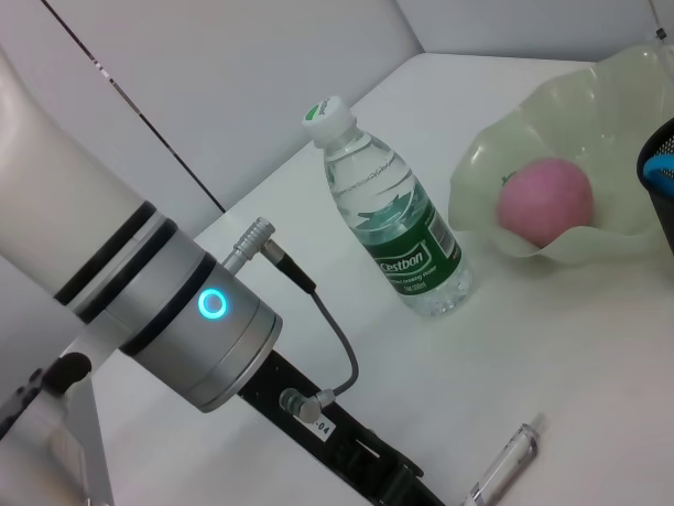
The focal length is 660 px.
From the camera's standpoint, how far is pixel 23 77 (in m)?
0.791

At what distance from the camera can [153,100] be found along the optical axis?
858 millimetres

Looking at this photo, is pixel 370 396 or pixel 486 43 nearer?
pixel 370 396

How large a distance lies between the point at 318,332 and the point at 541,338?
209 mm

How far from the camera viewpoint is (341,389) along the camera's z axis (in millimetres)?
499

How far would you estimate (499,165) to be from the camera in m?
0.543

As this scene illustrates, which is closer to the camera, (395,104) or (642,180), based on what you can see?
(642,180)

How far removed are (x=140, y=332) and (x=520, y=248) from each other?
26.0 cm

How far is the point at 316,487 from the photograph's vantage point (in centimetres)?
44.4

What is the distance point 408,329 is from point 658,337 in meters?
0.184

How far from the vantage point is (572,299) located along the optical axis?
43.9cm

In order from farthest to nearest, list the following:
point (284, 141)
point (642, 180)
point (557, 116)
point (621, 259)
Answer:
1. point (284, 141)
2. point (557, 116)
3. point (621, 259)
4. point (642, 180)

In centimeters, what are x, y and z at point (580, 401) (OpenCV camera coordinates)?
(13.8, 8.4, 37.8)

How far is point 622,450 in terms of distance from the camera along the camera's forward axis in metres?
0.343

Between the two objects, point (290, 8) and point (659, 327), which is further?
point (290, 8)

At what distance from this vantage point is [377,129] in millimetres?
834

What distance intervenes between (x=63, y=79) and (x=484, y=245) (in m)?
0.559

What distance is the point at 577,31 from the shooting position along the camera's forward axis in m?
0.655

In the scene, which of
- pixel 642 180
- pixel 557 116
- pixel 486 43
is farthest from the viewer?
pixel 486 43

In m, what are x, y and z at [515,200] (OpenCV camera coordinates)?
(0.125, -0.037, 0.464)

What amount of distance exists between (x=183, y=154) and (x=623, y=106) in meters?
0.571

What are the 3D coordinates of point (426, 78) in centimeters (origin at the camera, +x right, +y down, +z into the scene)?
(11.6, -22.5, 86.4)

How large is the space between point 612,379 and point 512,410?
0.060m
